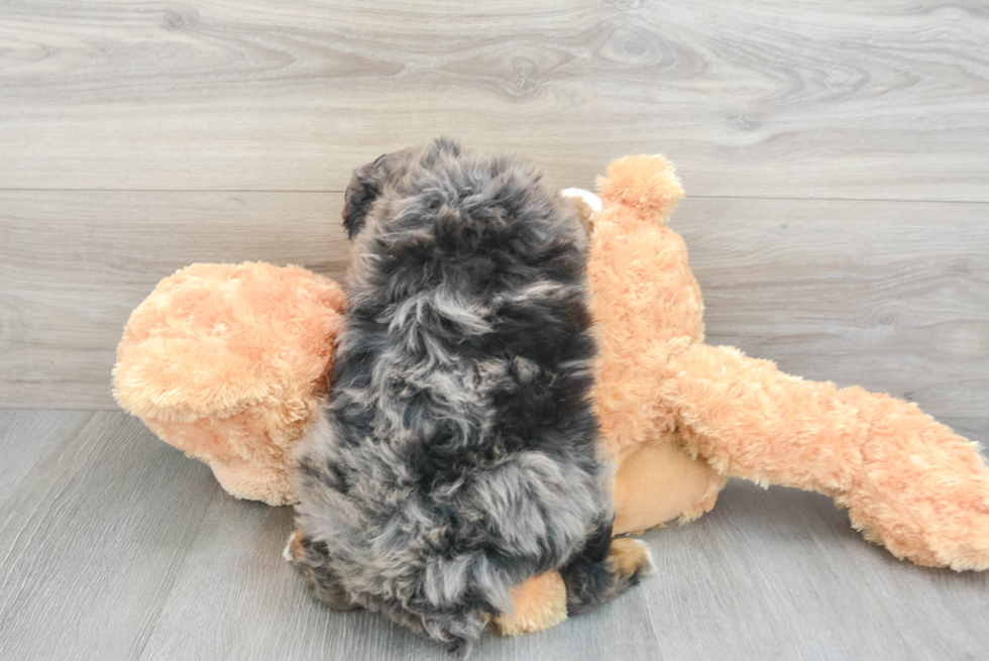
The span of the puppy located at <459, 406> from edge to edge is 13.0 cm.
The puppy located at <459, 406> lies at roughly 36.7 cm from the camera.
